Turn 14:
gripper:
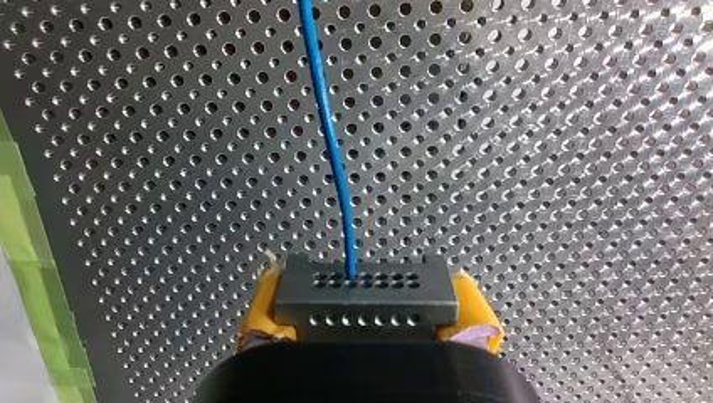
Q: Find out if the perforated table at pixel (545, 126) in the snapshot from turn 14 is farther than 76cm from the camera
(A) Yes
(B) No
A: B
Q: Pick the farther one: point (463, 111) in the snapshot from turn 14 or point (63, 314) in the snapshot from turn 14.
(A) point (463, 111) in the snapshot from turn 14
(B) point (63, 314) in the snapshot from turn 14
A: B
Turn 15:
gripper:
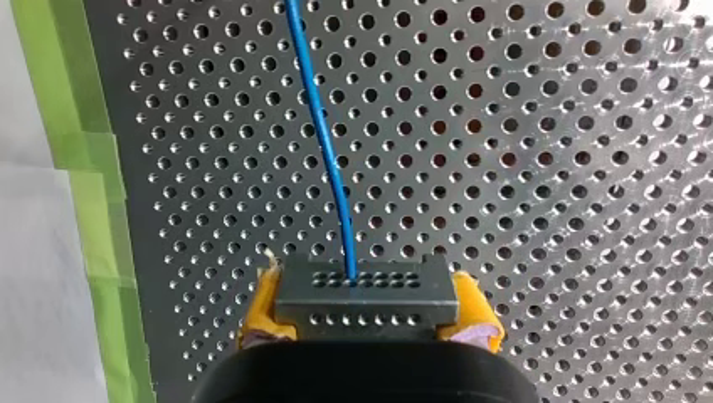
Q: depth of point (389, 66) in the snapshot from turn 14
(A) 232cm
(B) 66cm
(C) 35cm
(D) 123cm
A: C
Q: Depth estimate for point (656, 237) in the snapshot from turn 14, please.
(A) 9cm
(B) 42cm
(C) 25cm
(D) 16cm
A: B
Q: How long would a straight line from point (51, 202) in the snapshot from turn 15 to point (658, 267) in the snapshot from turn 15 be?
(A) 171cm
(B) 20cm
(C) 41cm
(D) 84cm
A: C
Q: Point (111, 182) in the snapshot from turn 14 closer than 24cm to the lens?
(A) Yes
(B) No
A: B
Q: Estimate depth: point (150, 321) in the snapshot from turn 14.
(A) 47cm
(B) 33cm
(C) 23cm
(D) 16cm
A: A
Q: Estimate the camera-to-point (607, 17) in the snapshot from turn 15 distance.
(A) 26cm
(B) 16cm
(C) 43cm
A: A
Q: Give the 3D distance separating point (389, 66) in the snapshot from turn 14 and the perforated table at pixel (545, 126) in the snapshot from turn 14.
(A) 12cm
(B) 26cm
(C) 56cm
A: A
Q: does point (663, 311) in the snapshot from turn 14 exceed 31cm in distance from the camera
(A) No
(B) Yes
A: B
